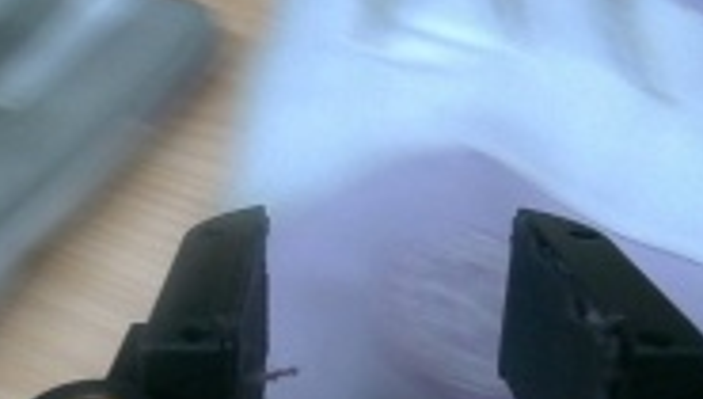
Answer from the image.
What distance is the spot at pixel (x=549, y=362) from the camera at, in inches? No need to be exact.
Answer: Approx. 3 in
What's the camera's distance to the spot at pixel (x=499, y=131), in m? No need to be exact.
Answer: Approx. 0.15 m
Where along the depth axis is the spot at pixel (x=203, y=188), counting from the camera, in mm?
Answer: Approx. 199 mm
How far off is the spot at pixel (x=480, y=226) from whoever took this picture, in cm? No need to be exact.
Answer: Approx. 13 cm
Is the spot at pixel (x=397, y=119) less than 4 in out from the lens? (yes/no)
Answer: No
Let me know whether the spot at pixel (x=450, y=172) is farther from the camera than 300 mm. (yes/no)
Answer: No
